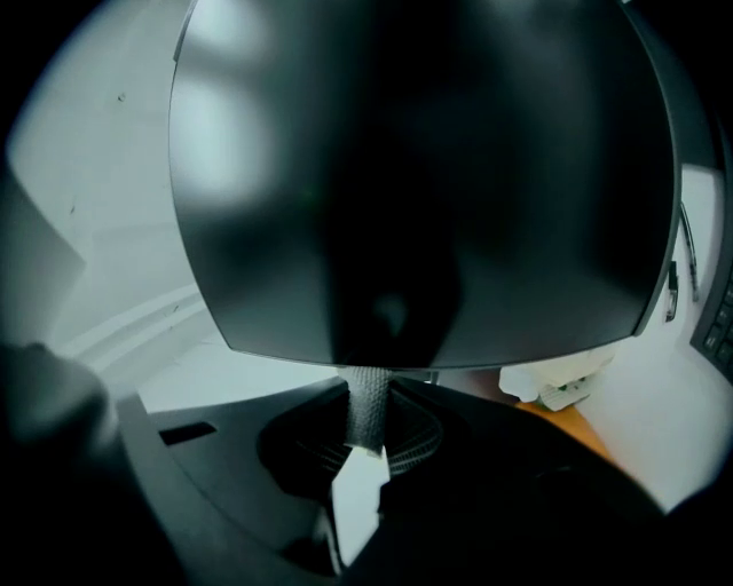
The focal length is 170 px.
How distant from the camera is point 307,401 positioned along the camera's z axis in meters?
0.070

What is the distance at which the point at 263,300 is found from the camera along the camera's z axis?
0.237 feet

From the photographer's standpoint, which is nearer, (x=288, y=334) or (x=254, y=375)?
(x=288, y=334)

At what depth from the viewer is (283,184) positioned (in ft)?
0.160

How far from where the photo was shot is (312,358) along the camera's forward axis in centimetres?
8.4

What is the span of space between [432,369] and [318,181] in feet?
0.313

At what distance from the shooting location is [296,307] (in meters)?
0.071

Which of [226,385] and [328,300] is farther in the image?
[226,385]

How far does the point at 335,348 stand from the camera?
0.257ft

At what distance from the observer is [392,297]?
6.2 centimetres

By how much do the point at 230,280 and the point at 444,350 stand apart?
0.342 feet

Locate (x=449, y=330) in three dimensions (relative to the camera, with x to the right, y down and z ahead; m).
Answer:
(0.032, 0.015, 0.065)

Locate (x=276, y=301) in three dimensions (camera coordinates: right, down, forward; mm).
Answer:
(-41, 4, 71)

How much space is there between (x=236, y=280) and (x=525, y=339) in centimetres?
13.6

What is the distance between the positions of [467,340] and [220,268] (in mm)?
118

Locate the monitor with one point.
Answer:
(436,173)

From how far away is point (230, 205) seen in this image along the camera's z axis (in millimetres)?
54

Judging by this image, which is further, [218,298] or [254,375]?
[254,375]
